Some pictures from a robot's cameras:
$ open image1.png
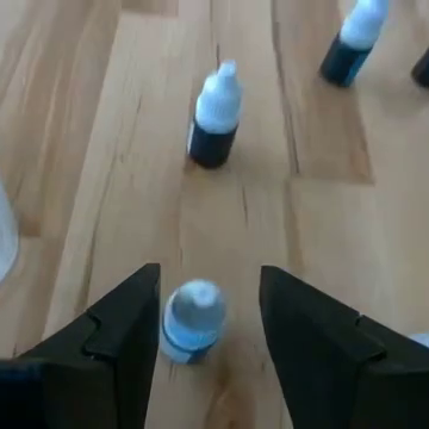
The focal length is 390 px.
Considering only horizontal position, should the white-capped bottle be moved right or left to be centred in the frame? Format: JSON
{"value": "left"}
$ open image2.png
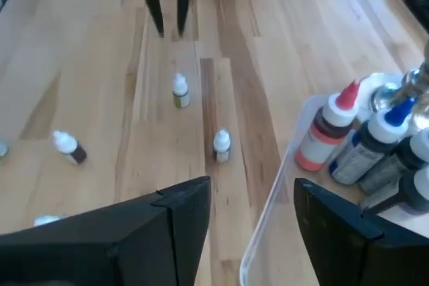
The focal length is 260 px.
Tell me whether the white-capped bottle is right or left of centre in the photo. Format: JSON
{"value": "left"}
